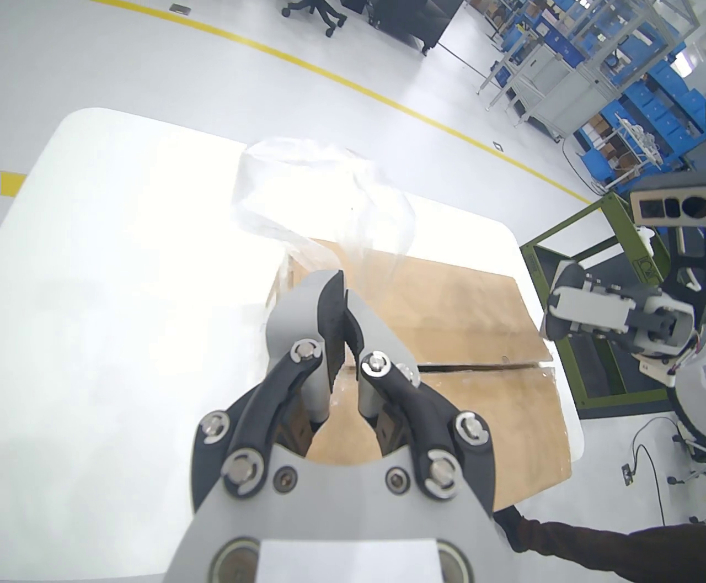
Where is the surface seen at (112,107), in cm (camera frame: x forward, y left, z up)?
(106.8, 101.5, 82.5)

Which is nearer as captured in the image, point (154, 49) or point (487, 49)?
point (154, 49)

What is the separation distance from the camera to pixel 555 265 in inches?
45.92

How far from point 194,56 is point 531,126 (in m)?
4.30

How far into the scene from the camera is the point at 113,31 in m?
1.24

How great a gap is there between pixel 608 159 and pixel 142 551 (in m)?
6.37

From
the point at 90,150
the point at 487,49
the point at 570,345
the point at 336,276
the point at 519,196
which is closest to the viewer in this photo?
the point at 336,276

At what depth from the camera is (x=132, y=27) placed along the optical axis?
1300mm

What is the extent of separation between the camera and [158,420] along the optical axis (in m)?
0.27

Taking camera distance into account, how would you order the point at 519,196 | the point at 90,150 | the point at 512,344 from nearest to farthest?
the point at 512,344
the point at 90,150
the point at 519,196

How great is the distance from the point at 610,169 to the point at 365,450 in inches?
236.02

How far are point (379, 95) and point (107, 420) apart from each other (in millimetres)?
2577

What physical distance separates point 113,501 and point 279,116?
1755 millimetres

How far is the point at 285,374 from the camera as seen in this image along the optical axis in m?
0.08

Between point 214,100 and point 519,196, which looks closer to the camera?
point 214,100

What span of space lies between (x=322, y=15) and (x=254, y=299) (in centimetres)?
299.0

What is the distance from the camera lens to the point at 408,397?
0.251 ft

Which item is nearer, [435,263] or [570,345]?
[435,263]

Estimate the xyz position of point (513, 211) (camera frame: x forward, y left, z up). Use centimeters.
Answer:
(223.8, -149.1, 72.8)

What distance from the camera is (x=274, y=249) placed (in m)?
0.41

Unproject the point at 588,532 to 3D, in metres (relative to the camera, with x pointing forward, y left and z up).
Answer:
(0.770, -0.830, -0.799)

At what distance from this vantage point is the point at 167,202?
37.0 cm

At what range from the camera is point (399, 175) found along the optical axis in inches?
68.02
